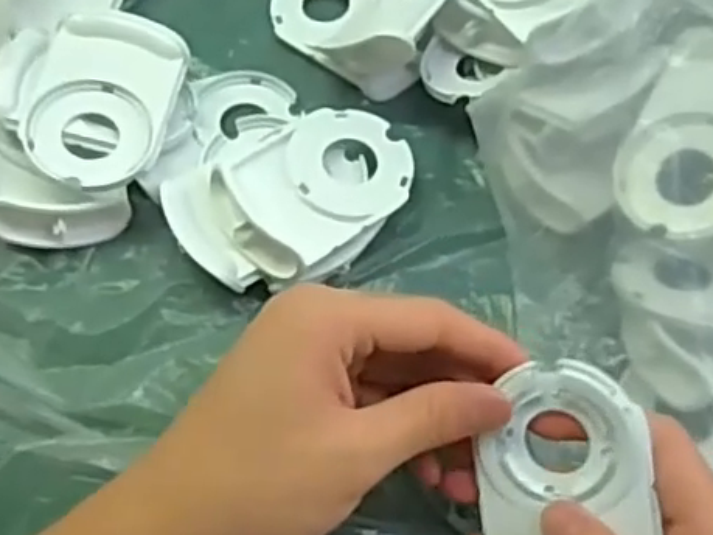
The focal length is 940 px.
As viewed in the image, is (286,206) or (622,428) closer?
(622,428)

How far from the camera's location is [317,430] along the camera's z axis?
276 mm

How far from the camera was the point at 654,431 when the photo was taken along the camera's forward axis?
0.967ft

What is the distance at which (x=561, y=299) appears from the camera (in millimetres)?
371

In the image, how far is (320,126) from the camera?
0.402 m

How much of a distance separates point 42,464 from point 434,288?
0.169 metres

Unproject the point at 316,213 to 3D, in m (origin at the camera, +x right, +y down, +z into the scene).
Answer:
(-0.016, -0.022, 0.383)

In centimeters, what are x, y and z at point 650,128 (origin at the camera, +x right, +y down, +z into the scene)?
(11.7, -5.5, 37.2)

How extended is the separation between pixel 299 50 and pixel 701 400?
0.794 ft

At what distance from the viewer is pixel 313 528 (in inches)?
10.97

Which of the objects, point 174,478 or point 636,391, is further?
point 636,391

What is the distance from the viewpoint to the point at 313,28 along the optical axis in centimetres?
45.4

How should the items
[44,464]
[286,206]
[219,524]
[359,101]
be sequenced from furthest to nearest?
[359,101] → [286,206] → [44,464] → [219,524]

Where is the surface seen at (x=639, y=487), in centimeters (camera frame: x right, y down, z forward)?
(8.8, 6.9, 29.3)

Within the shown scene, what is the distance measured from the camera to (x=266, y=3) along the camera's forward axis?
46.4 centimetres

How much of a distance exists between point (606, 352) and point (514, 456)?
0.072 meters

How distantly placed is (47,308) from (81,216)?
0.042 m

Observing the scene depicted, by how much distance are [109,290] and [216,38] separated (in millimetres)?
143

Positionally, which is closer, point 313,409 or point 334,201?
point 313,409

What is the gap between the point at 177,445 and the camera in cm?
28.1

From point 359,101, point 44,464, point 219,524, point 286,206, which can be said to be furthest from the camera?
point 359,101

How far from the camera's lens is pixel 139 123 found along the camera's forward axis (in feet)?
1.318

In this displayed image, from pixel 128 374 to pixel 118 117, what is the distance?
11.1 cm
